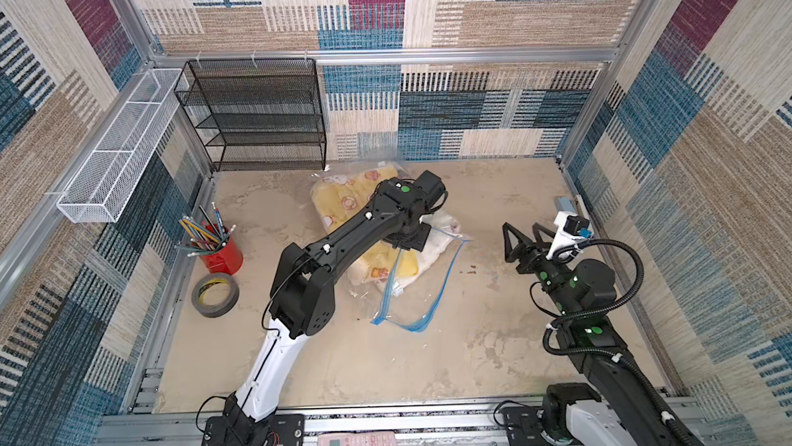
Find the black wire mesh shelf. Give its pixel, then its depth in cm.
(244, 111), 110.7 cm
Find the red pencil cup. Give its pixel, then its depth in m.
(232, 259), 0.975 m
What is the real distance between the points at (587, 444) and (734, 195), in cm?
51.4
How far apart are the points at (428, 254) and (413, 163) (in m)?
0.382
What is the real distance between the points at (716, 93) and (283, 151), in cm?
106.6
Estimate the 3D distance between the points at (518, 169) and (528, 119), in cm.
16.6
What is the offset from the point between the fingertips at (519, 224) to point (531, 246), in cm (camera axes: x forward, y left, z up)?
-9.1, 1.4, -3.5
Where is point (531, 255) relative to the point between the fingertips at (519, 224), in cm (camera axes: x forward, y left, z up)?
-9.4, 1.5, -5.2
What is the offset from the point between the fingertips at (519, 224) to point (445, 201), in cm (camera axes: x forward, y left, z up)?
-0.7, 15.8, 4.8
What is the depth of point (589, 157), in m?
1.133
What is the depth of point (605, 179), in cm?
106.1
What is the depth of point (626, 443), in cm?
54.9
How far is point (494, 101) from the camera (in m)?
1.099
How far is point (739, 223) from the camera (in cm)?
66.9
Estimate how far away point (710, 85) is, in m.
0.716
